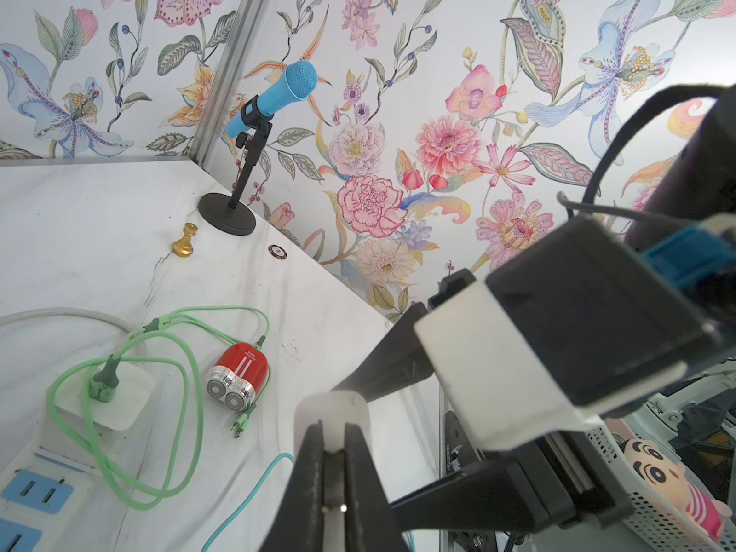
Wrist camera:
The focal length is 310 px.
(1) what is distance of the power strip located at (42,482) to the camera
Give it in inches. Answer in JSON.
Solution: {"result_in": 7.1}
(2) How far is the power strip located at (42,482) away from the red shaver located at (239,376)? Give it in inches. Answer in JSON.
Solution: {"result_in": 6.3}
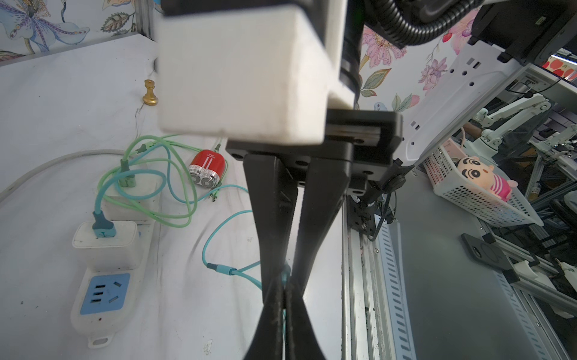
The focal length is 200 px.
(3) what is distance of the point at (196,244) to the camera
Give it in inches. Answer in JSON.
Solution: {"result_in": 11.8}
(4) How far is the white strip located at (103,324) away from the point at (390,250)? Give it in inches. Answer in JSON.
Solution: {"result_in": 18.7}
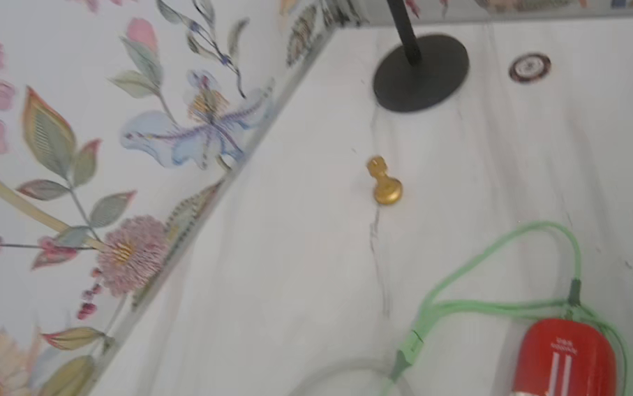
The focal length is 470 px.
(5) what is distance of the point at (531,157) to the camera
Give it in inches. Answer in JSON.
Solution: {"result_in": 16.7}
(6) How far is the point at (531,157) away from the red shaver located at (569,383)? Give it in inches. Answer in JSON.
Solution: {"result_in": 8.0}
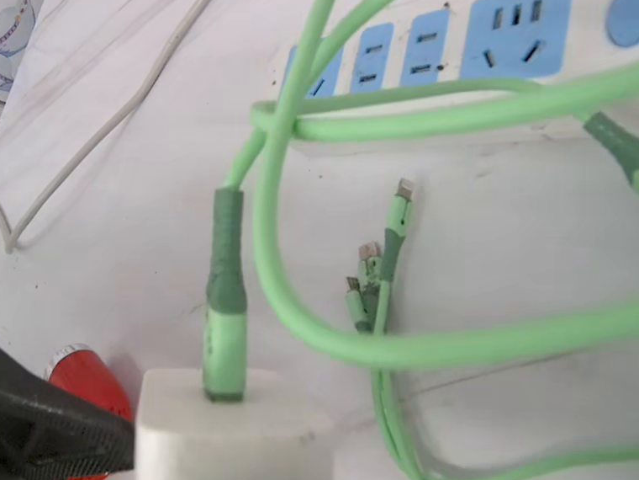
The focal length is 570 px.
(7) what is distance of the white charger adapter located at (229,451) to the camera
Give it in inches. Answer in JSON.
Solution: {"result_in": 2.9}
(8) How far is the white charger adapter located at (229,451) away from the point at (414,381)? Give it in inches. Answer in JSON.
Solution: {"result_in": 6.0}
